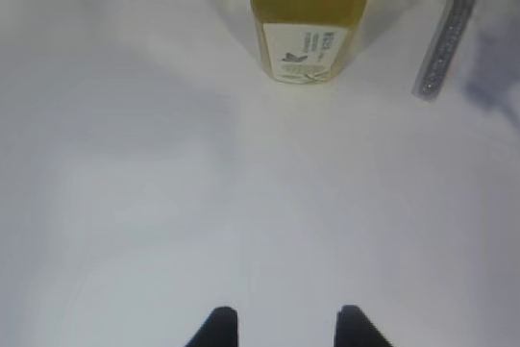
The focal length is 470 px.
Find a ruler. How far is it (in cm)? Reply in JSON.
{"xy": [444, 45], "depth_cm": 35.3}
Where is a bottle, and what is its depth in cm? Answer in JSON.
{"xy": [306, 36], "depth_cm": 25.1}
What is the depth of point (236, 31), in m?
0.360
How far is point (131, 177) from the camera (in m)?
0.366
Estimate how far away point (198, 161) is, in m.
0.364
